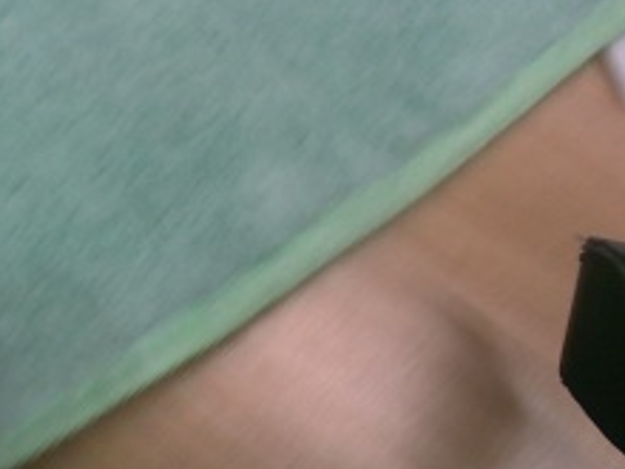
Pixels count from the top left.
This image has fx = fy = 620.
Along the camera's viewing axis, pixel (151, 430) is 0.100 m out.
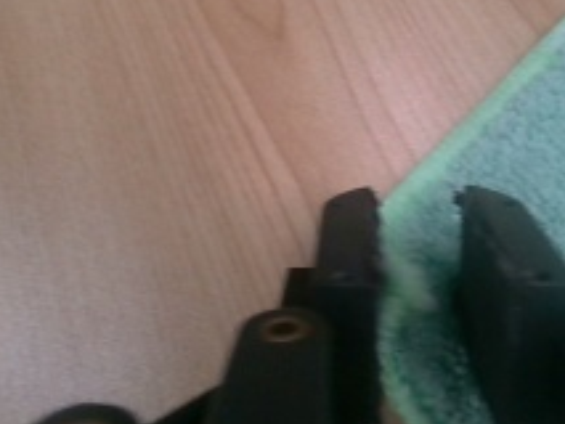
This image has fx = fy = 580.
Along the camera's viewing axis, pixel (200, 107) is 0.134 m out.
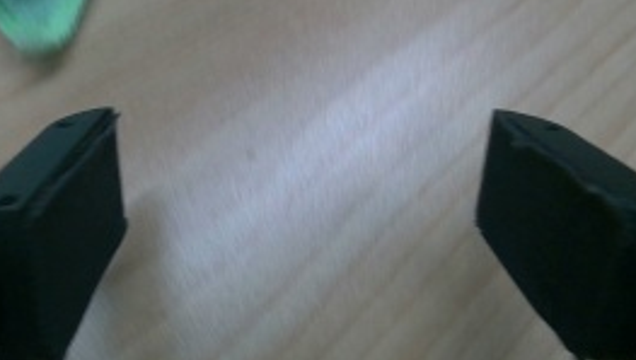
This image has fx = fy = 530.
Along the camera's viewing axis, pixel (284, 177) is 0.120 m out.
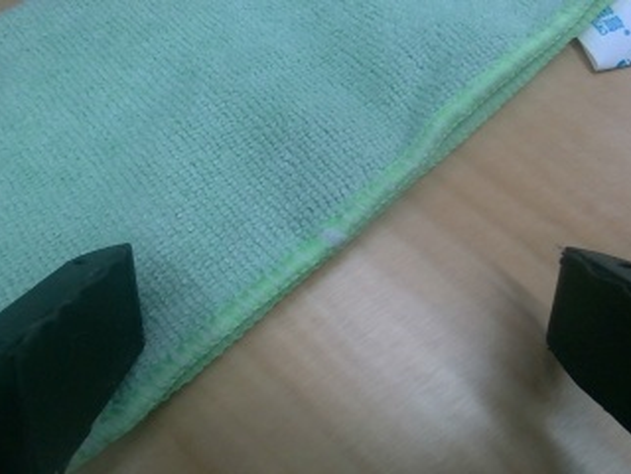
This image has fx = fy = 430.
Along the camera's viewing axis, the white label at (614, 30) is 0.136 m out.
